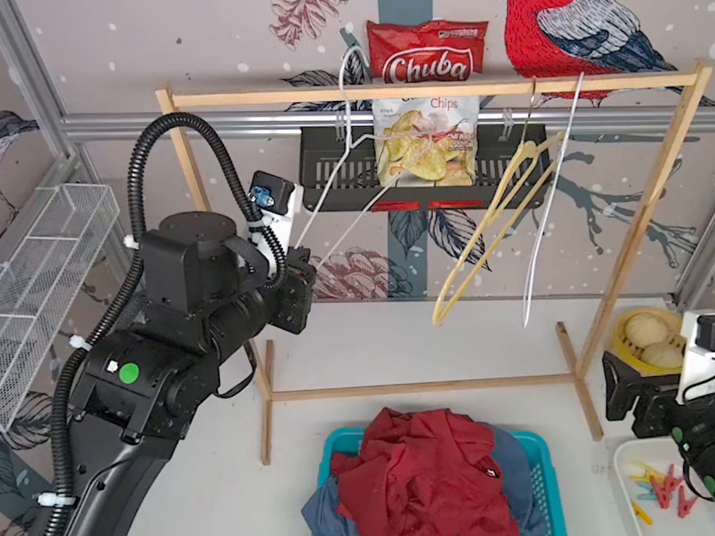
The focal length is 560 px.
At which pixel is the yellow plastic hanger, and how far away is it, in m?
(448, 309), 0.710 m
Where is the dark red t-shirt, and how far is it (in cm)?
(416, 477), 69.8 cm
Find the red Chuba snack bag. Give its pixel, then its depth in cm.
(432, 51), 85.9 cm
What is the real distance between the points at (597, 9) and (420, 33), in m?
0.270
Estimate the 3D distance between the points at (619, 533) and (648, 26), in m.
0.793
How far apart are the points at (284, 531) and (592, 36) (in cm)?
92.0
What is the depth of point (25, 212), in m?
0.867
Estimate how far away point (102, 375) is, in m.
0.409
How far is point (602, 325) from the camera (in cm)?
95.6
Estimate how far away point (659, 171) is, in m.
0.726
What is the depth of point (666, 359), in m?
1.043
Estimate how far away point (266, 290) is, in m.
0.522
